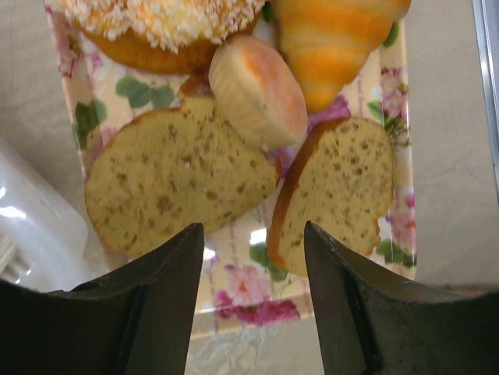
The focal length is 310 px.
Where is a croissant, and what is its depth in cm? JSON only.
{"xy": [335, 40], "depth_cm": 16.4}
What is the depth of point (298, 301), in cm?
22.9
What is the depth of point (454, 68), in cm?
22.4
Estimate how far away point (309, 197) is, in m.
0.193
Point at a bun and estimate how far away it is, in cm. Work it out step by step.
Pixel: (257, 89)
Endpoints: (218, 47), (302, 142)
Span in pixels = √((302 − 218)² + (142 − 47)²) = 127 px
Actual span ≈ 6.2 cm
Depth = focal length × actual span / span in pixels = 310 × 6.2 / 127 = 15.1 cm
